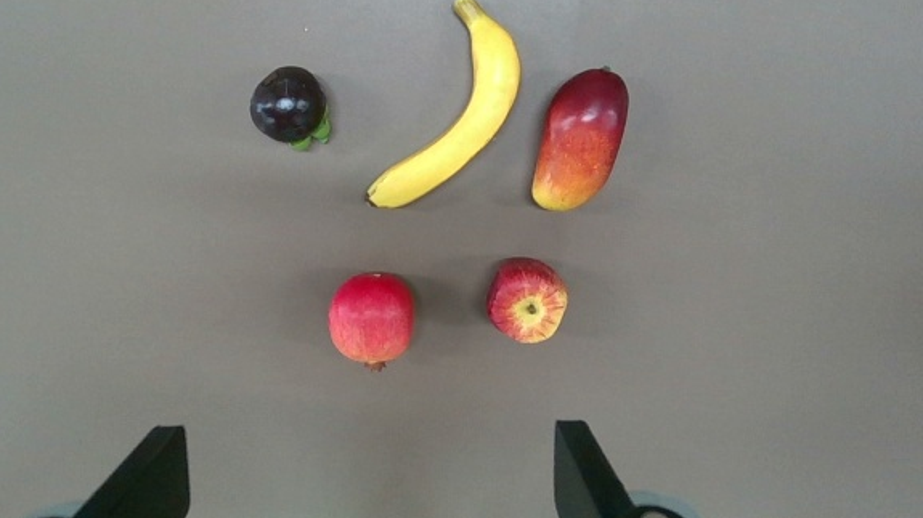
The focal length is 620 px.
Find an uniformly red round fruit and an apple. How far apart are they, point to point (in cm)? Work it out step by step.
Uniformly red round fruit: pixel (371, 307), depth: about 52.3 cm
Apple: pixel (528, 291), depth: about 51.4 cm
Difference across the image: about 13.1 cm
Depth difference = 52.3 - 51.4 = 0.9 cm
Total distance = sqrt(difference across the image^2 + depth difference^2) = sqrt(13.1^2 + 0.9^2) = 13.1 cm
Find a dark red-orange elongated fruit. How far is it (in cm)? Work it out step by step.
Location: (586, 119)
Opposite edges: (567, 208), (595, 70)
Span in the image = sqrt((595 - 567)^2 + (208 - 70)^2) = 141 px
Actual span: about 11.3 cm
Depth = focal length * actual span / span in the image = 620 * 11.3 / 141 = 49.7 cm
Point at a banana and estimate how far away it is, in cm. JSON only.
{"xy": [432, 164], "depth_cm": 51.4}
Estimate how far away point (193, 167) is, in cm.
56.4
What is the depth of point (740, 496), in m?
0.619
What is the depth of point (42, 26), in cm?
53.9
